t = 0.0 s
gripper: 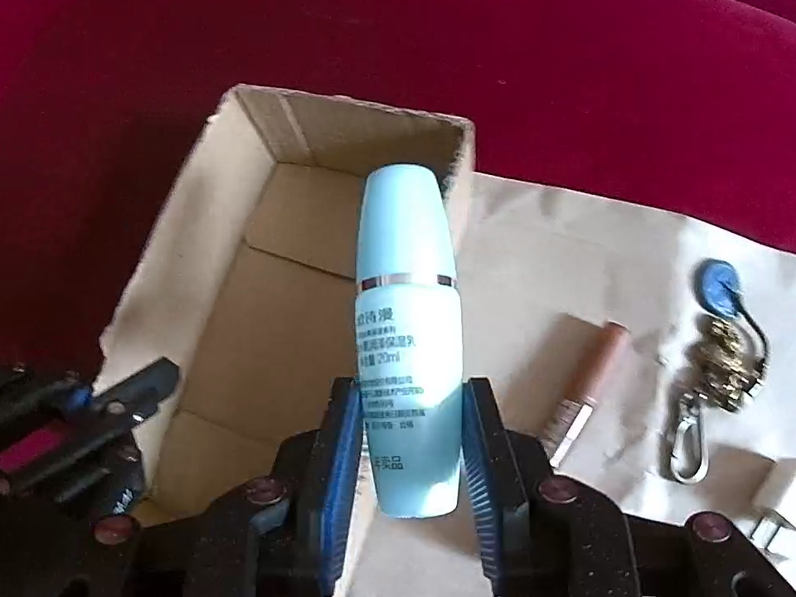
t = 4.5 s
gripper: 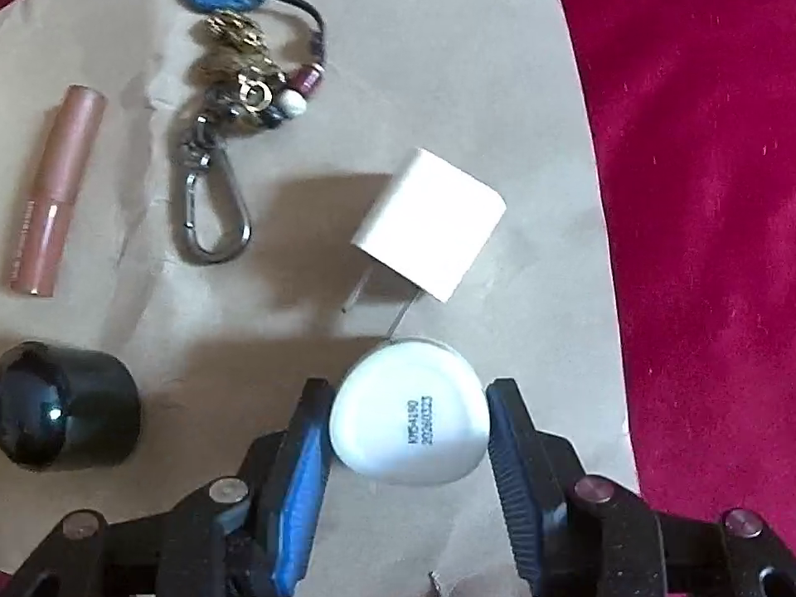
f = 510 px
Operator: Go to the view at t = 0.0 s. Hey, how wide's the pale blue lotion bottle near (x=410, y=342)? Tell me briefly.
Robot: Something like 2.6 cm.
